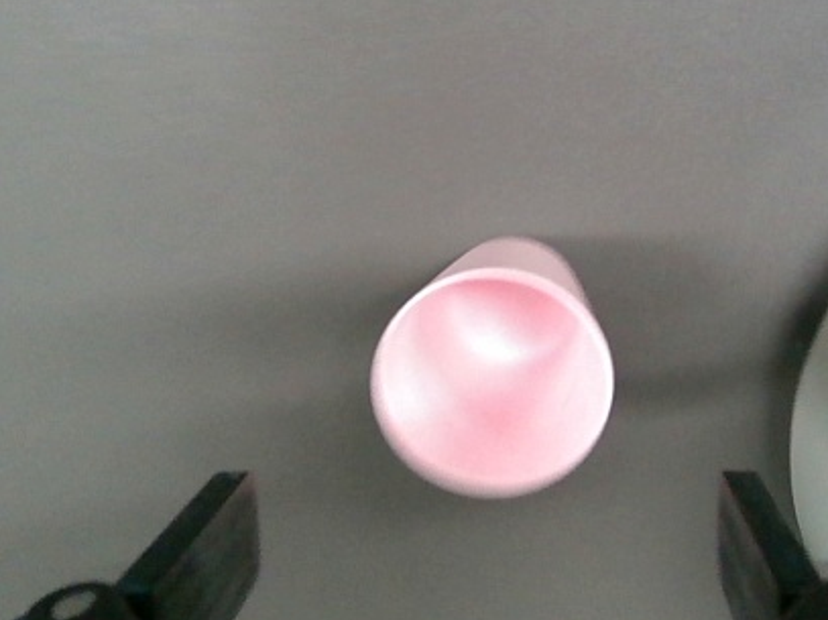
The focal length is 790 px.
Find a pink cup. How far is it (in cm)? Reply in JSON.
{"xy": [493, 366], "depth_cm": 31.0}
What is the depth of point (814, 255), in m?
0.319
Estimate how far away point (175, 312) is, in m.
0.336
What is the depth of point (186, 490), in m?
0.353
